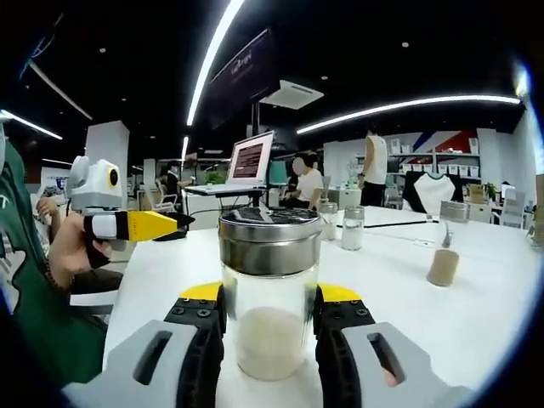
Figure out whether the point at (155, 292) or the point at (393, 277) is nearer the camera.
In the comparison between the point at (393, 277) and the point at (155, 292), the closer to the camera is the point at (155, 292).
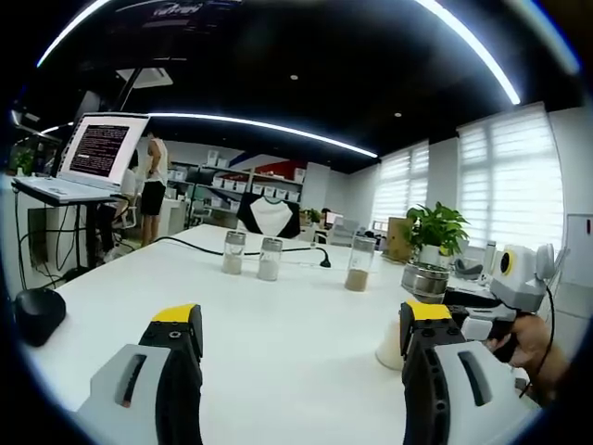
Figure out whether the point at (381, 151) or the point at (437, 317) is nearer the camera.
In the comparison between the point at (437, 317) and the point at (381, 151), the closer to the camera is the point at (437, 317).
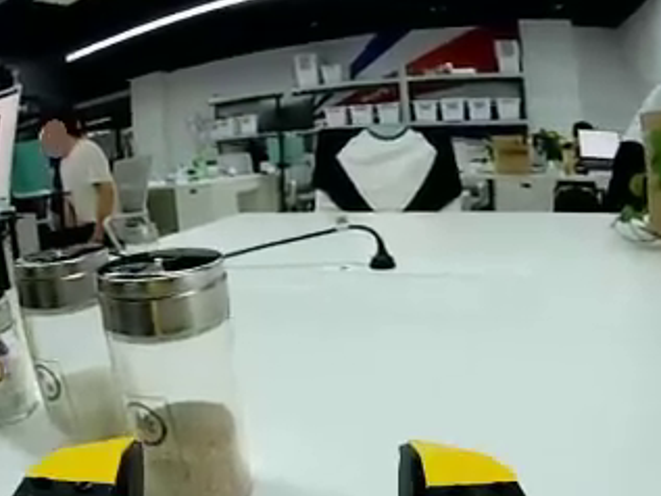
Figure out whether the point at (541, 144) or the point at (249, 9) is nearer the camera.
In the comparison between the point at (249, 9) and the point at (541, 144), the closer to the camera is the point at (541, 144).
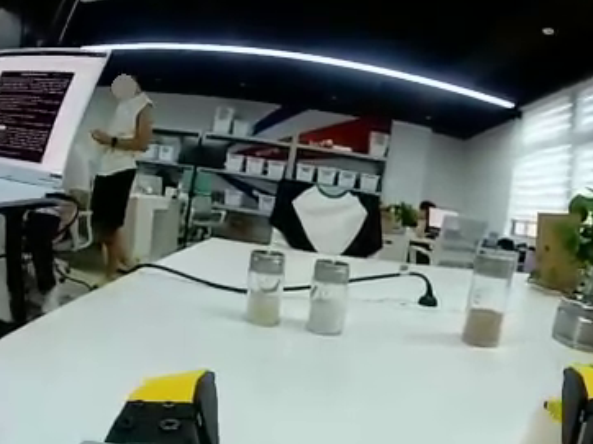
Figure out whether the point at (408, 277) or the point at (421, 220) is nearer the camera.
In the comparison between the point at (421, 220) and the point at (408, 277), the closer to the camera is the point at (408, 277).
